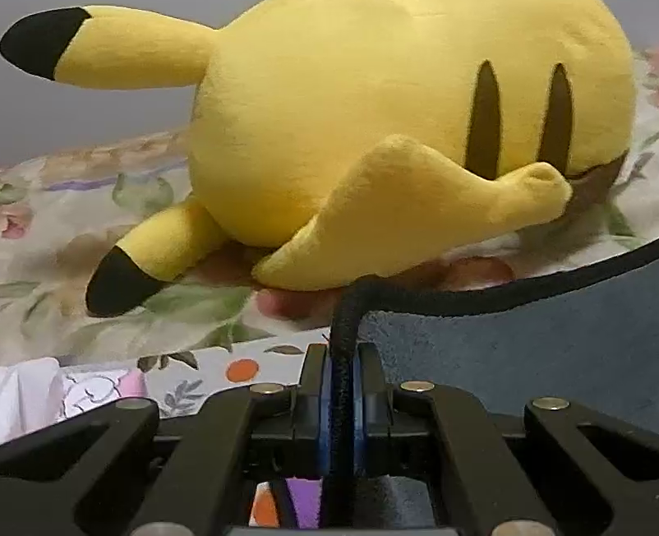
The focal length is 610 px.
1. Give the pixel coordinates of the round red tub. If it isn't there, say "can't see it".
can't see it
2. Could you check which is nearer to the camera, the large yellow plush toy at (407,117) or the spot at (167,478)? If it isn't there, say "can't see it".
The spot at (167,478)
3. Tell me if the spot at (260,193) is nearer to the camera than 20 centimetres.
No
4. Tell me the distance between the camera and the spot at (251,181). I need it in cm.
43.0 centimetres
